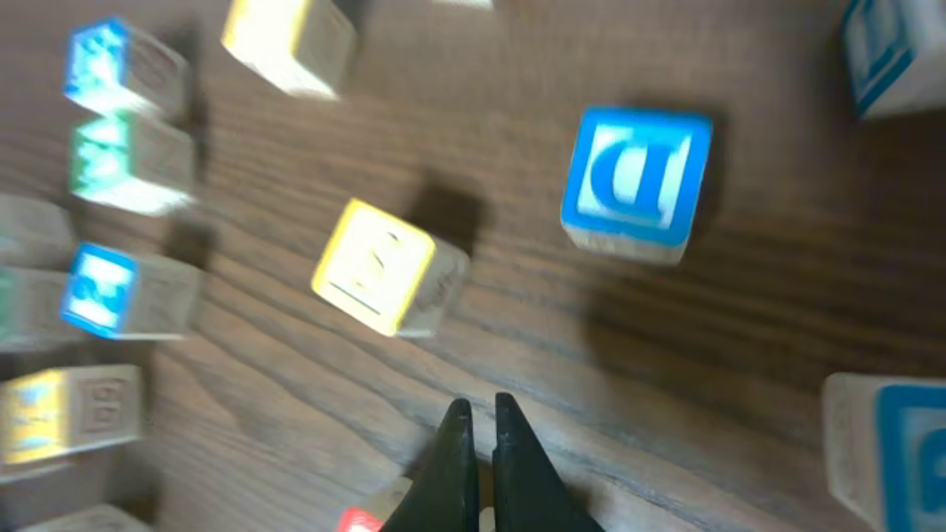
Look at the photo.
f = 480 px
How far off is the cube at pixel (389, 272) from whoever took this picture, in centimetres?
13.3 cm
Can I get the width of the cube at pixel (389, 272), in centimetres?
4.1 cm
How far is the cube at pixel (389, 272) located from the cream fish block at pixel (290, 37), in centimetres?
9.2 cm
